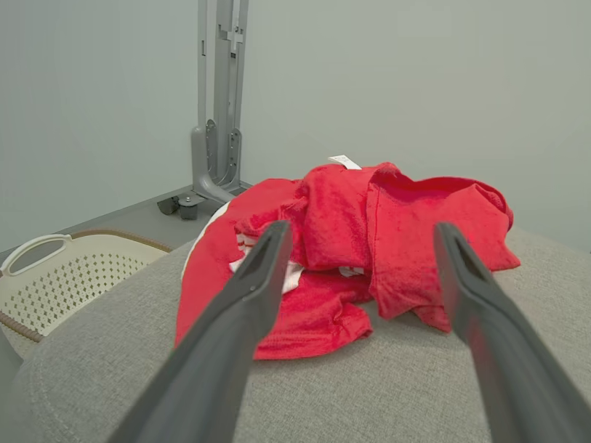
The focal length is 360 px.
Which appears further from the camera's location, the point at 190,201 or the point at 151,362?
the point at 190,201

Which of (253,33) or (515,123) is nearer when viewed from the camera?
(515,123)

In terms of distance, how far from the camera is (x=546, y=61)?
608mm

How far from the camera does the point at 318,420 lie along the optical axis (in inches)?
8.78

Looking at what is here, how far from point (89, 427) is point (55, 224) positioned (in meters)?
0.691

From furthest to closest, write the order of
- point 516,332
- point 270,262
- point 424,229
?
point 424,229 > point 270,262 > point 516,332

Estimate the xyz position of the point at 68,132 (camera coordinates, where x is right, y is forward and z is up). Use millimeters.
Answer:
(-435, 744, 173)

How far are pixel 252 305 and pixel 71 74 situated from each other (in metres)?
0.791

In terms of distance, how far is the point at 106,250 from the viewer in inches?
29.52

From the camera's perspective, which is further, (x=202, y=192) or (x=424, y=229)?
(x=202, y=192)

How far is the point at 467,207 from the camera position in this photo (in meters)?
0.254

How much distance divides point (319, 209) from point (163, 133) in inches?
29.25

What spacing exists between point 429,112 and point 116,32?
65.9 centimetres

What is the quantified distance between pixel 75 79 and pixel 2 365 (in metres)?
0.515

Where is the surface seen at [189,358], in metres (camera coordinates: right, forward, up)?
(-0.019, 0.068, -0.025)

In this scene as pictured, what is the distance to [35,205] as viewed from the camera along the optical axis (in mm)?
754

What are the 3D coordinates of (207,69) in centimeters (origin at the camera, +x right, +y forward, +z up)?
(-22.0, 93.2, 38.8)

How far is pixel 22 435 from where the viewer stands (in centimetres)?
24.5

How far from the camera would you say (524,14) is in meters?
0.601

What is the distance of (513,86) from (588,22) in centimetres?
16.1

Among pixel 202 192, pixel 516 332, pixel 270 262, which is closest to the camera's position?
pixel 516 332

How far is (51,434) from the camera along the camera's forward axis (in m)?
0.238

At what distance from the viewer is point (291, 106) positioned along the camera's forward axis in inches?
37.66
